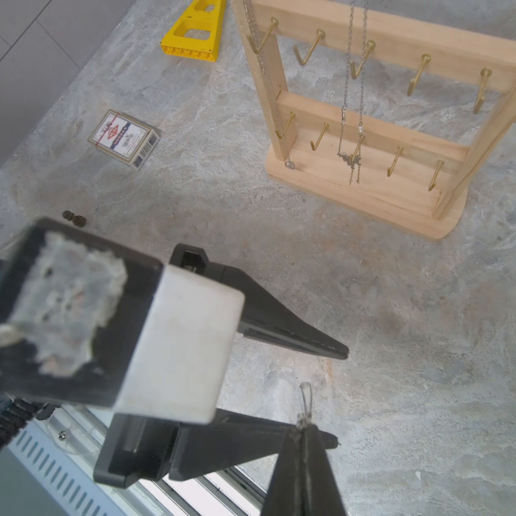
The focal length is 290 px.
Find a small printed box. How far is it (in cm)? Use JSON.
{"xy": [121, 136], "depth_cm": 43.6}
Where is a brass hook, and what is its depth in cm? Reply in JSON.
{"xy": [425, 58], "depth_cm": 19.9}
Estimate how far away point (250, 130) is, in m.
0.428
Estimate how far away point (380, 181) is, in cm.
36.7
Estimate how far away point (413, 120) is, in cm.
39.4
